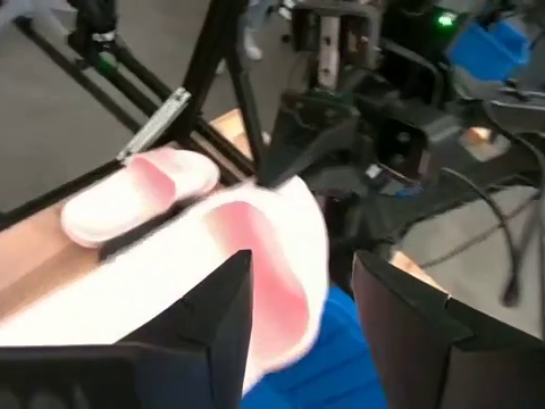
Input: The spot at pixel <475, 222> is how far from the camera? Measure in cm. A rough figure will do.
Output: 261 cm
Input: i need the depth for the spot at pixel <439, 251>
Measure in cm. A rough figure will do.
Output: 223 cm
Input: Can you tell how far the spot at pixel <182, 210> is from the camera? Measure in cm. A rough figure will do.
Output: 56 cm
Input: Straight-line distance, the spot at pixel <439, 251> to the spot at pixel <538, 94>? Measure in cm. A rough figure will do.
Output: 204 cm
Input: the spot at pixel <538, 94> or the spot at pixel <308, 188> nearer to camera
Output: the spot at pixel <308, 188>
